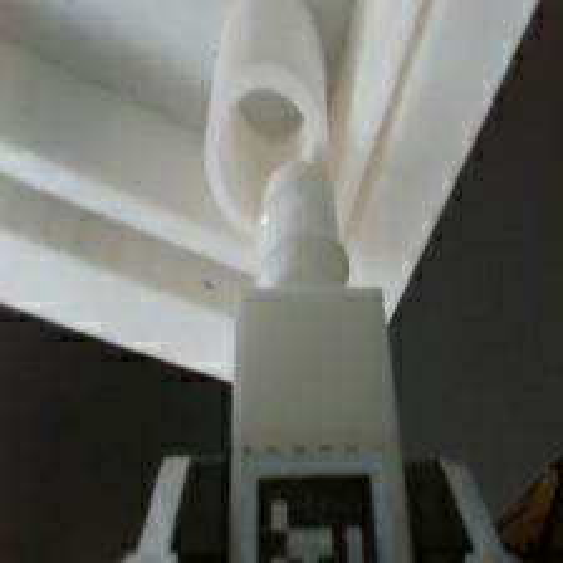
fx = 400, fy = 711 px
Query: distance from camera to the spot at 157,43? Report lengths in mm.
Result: About 120 millimetres.
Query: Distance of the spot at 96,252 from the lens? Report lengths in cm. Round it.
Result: About 12 centimetres.
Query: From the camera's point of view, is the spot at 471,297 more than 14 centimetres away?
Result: Yes.
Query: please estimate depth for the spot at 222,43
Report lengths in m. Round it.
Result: About 0.11 metres.
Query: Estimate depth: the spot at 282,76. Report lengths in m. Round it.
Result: About 0.10 metres.
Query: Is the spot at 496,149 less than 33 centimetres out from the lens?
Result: Yes.
